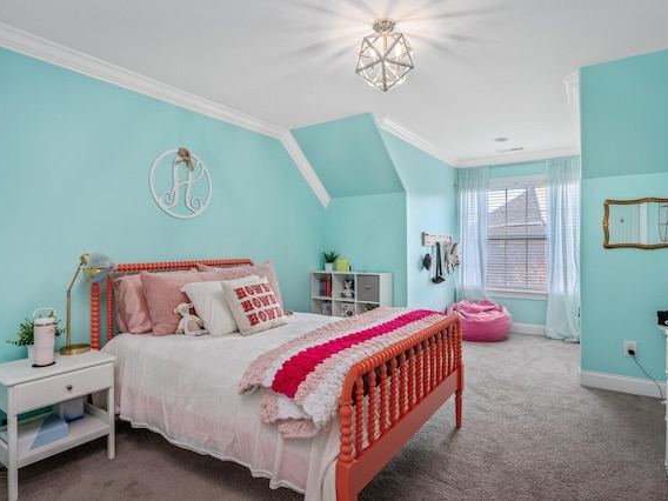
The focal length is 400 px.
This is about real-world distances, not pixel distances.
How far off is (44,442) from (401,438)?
6.08 ft

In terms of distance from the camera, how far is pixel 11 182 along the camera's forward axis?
7.88ft

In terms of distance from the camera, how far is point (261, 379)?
70.1 inches

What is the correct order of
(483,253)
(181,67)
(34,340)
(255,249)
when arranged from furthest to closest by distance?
(483,253) → (255,249) → (181,67) → (34,340)

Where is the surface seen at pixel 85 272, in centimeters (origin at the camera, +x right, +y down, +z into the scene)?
(-155, 14, 255)

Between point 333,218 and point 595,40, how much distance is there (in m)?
3.12

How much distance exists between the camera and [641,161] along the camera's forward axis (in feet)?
10.3

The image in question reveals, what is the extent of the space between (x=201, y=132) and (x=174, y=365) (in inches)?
81.5

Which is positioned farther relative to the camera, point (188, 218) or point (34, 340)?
point (188, 218)

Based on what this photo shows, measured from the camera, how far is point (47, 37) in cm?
243

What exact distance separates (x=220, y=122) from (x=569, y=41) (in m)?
2.74

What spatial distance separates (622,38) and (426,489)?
279 cm

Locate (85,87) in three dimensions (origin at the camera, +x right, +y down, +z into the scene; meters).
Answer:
(-1.66, -1.09, 2.74)

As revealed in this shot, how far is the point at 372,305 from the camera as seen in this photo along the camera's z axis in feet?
14.7

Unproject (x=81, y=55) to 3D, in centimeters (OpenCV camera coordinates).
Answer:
(-162, -125, 264)

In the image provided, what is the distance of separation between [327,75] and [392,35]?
75 centimetres

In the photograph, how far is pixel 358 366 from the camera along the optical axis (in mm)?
1612

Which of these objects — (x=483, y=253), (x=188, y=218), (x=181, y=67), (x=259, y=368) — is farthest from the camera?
(x=483, y=253)

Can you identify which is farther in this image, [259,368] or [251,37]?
[251,37]

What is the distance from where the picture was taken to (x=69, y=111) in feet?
8.73

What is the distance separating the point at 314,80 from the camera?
3.00 meters

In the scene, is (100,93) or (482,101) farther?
(482,101)

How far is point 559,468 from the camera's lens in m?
2.17
